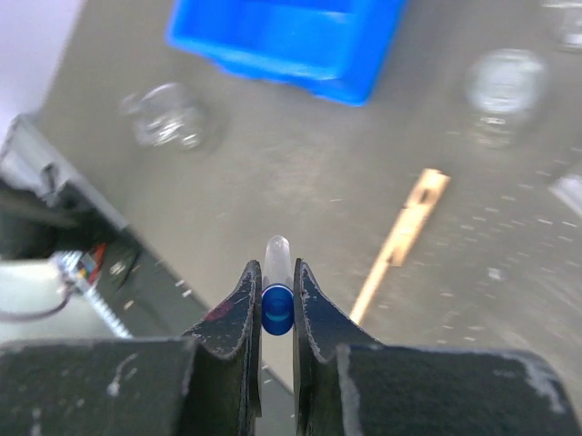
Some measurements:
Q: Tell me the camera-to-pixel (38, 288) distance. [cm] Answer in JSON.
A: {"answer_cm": 59.1}
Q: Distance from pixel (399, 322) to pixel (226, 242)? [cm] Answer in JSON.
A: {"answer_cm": 20.8}
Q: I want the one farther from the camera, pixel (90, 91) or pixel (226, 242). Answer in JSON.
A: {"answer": "pixel (90, 91)"}
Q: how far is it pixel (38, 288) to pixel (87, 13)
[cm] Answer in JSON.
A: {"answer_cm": 45.7}
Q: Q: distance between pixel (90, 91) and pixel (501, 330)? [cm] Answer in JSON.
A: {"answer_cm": 62.4}
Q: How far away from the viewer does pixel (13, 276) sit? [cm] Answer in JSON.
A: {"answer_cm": 62.7}
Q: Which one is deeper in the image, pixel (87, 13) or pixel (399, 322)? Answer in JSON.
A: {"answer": "pixel (87, 13)"}
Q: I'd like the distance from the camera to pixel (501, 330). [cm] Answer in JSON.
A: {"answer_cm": 28.7}
